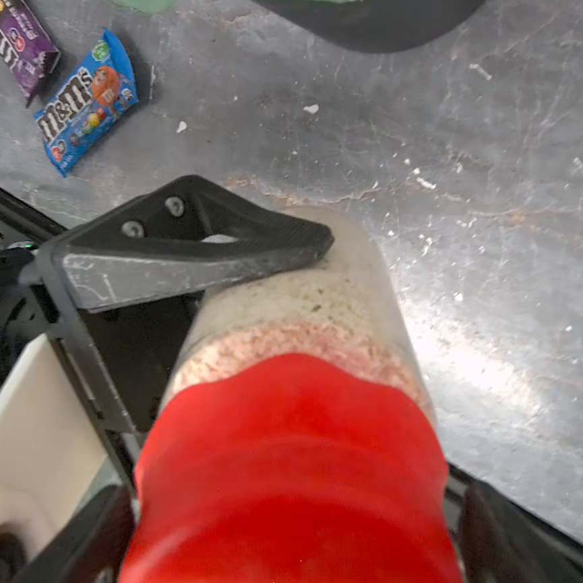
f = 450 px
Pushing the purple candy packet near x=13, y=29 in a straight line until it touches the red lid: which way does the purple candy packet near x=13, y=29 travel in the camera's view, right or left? right
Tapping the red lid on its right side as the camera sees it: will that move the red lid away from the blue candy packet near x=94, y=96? no
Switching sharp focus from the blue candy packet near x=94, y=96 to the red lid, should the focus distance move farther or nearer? nearer
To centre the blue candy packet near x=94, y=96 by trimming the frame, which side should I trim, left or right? right
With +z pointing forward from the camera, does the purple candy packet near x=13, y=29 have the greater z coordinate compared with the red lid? yes
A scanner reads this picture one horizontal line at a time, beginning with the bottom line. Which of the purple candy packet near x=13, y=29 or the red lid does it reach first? the red lid
